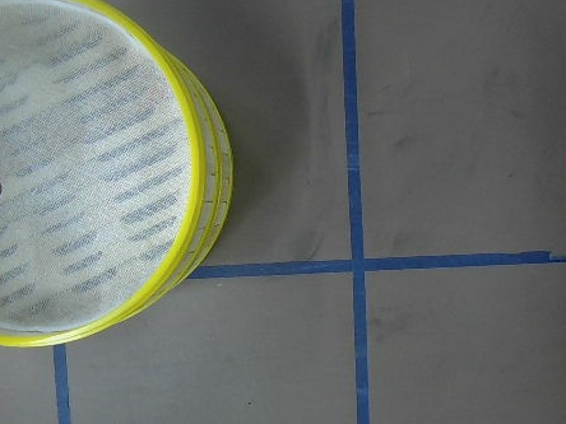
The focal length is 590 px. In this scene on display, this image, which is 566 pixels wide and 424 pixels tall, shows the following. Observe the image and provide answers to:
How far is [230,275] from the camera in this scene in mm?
474

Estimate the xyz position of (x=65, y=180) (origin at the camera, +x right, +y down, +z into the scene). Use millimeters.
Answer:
(-139, -20, 393)

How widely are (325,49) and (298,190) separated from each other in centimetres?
11.1

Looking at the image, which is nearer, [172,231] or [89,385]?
[172,231]

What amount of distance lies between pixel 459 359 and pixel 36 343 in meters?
0.31

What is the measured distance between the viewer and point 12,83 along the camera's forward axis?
393 mm

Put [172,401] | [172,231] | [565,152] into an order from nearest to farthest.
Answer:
[172,231]
[565,152]
[172,401]

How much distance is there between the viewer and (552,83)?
1.469 ft

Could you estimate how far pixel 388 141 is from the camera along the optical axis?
0.46 m

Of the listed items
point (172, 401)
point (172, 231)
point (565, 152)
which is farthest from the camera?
point (172, 401)

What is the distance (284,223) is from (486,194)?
0.16 metres

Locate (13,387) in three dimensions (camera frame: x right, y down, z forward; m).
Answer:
(-0.218, 0.143, 0.491)

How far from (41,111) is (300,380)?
10.75 inches

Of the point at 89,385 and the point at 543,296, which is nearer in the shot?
the point at 543,296

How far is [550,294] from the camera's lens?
0.45 metres

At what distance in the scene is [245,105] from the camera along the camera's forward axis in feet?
1.53

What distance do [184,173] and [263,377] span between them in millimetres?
189

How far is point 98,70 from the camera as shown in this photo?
38.7cm

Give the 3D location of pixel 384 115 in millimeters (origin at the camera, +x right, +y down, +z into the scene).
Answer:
(79, -76, 459)

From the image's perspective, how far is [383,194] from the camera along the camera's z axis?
462mm

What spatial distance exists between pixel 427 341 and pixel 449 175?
0.14 meters

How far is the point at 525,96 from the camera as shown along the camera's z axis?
450 millimetres

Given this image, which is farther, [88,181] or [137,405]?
[137,405]
